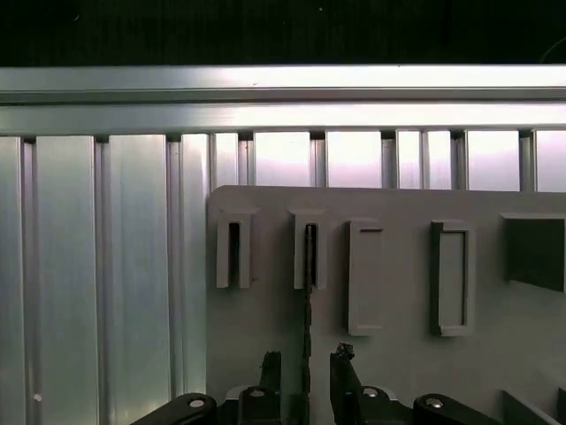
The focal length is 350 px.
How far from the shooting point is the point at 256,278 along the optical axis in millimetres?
186

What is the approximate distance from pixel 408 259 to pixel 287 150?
8.7 cm

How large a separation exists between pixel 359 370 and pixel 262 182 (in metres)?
0.114

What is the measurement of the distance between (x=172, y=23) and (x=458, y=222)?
3.472 feet

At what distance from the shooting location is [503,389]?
0.189 m

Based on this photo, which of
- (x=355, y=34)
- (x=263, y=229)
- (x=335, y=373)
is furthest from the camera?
(x=355, y=34)

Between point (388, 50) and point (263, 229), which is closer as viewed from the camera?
point (263, 229)

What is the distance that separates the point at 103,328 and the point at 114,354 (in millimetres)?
16

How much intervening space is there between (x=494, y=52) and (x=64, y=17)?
1.244 metres

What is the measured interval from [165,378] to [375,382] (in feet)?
0.374

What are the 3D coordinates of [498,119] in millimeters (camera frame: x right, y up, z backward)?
(122, 55, -195)

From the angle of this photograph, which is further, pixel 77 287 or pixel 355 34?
pixel 355 34

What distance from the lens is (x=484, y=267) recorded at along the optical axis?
18.9 centimetres

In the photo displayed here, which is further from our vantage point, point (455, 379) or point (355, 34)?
point (355, 34)

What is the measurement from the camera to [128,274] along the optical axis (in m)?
0.189

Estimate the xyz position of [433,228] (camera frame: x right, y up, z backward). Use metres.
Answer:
(0.081, -0.006, -0.185)

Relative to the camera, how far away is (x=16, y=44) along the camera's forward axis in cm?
97.3

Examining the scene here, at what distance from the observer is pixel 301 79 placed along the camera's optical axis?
0.190 m

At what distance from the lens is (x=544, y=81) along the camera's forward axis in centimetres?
19.5

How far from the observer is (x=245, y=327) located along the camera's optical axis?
186 mm

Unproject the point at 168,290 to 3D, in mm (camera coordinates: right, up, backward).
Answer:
(-62, -40, -190)

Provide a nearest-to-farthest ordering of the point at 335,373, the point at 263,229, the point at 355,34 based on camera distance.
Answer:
the point at 335,373 → the point at 263,229 → the point at 355,34

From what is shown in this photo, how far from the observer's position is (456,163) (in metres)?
0.199
